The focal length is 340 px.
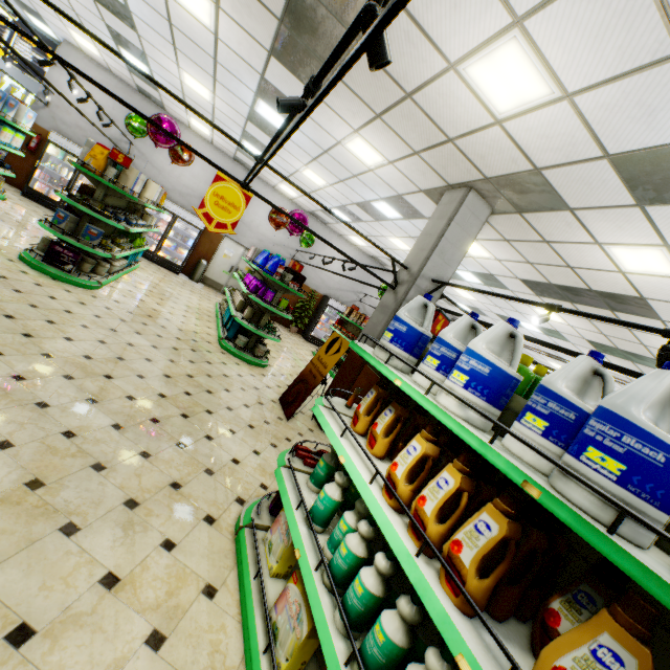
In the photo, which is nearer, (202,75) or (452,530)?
(452,530)

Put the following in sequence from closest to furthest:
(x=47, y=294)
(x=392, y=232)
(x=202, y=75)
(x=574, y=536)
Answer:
(x=574, y=536) → (x=47, y=294) → (x=202, y=75) → (x=392, y=232)

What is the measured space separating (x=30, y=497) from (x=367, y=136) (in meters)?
6.56

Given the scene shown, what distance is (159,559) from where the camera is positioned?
229 centimetres

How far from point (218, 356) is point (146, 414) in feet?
10.3

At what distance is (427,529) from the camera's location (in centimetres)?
151

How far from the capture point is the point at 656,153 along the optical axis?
3.32 metres

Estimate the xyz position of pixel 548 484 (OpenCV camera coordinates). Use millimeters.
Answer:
(786, 551, 1236)

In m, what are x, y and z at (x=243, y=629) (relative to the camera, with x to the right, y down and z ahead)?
(-0.59, 1.89, 2.15)

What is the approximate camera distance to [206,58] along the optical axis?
6641 mm

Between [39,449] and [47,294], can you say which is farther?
[47,294]

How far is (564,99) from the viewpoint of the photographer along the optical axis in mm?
3328

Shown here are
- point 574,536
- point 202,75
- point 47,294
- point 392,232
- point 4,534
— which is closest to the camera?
point 574,536

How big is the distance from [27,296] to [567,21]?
6809 mm

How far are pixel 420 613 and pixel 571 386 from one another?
1183 millimetres

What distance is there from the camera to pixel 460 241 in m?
5.93

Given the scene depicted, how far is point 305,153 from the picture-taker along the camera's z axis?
27.8 ft

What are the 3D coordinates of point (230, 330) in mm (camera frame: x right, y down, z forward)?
(-2401, -109, 7723)

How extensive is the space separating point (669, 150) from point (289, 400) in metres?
5.76

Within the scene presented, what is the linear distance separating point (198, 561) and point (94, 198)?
6.41 m

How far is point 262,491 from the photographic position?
11.7 feet

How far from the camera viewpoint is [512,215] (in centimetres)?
582

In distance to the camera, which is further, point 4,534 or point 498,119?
point 498,119
